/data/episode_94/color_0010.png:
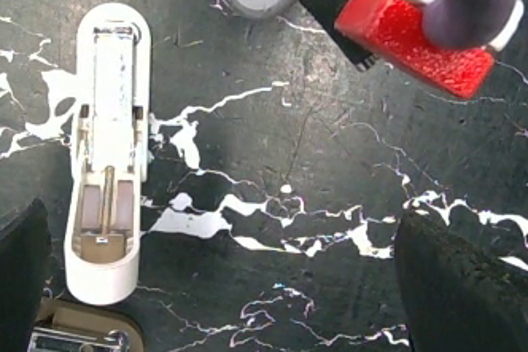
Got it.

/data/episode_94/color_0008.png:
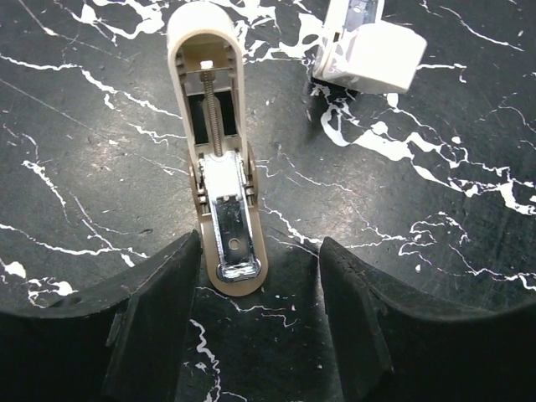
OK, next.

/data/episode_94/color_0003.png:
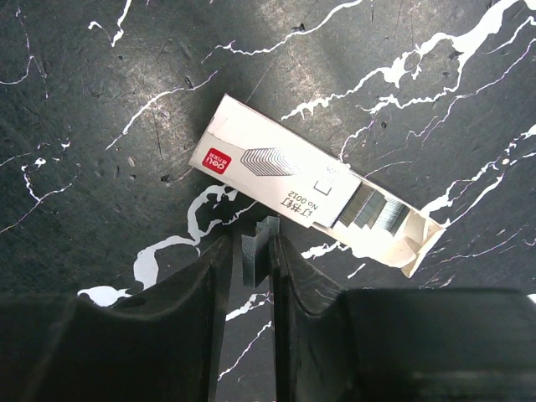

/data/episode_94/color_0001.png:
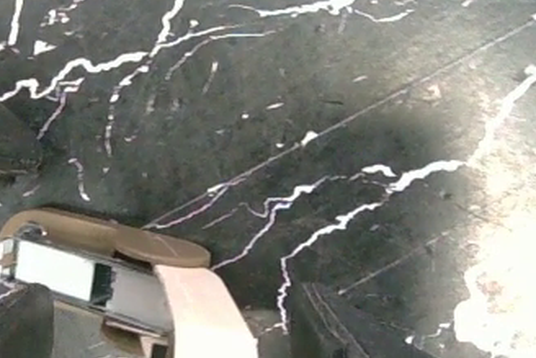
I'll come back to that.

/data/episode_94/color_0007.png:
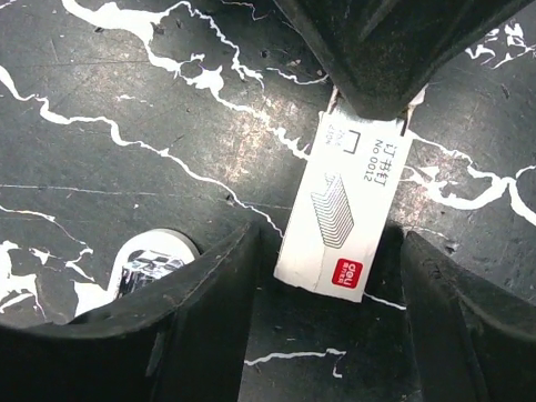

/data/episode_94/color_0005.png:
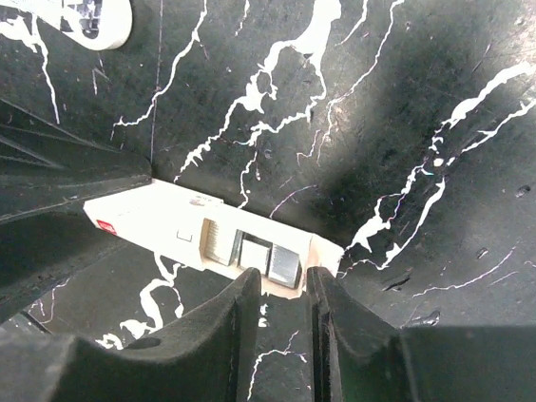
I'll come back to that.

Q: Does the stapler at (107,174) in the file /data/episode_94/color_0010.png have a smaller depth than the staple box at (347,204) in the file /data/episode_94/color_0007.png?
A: no
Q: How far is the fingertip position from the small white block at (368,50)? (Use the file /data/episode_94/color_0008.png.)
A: 89 mm
